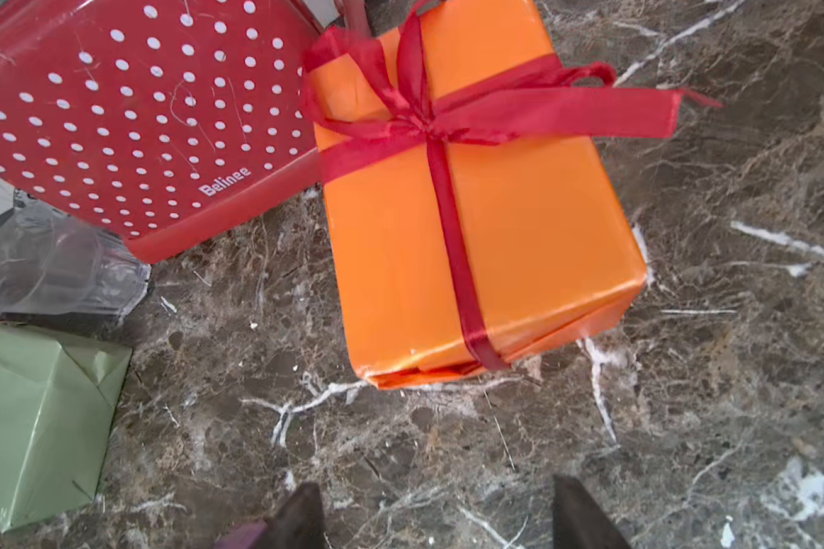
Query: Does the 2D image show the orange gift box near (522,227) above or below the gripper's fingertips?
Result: Above.
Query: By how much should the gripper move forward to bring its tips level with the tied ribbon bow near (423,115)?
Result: Roughly 16.1 cm.
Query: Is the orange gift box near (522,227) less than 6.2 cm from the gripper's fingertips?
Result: No.
